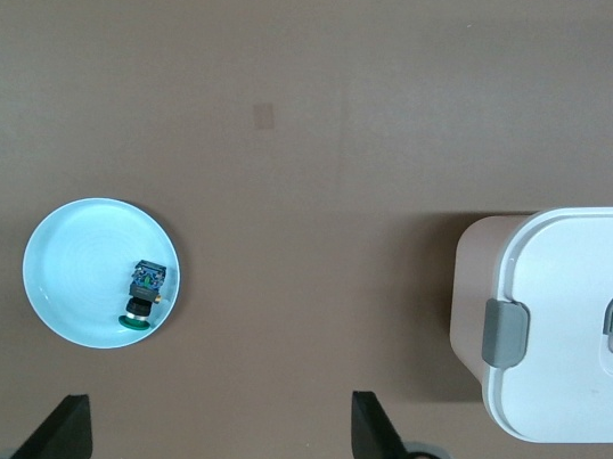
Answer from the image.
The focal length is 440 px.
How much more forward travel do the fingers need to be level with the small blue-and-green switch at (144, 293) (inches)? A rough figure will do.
Roughly 14 in ahead of the tips.
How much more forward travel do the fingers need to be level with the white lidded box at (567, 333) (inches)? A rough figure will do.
Roughly 9 in ahead of the tips.
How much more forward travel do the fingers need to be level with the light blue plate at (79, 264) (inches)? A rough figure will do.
Roughly 15 in ahead of the tips.
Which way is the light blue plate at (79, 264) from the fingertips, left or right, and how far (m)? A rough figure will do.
Maybe 0.20 m left.
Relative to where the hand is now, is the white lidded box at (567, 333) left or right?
Easy: right.
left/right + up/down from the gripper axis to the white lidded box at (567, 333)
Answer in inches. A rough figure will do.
The gripper should go 12 in right and 2 in down.
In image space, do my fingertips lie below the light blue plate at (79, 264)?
Yes.
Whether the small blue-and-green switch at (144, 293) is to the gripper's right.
no
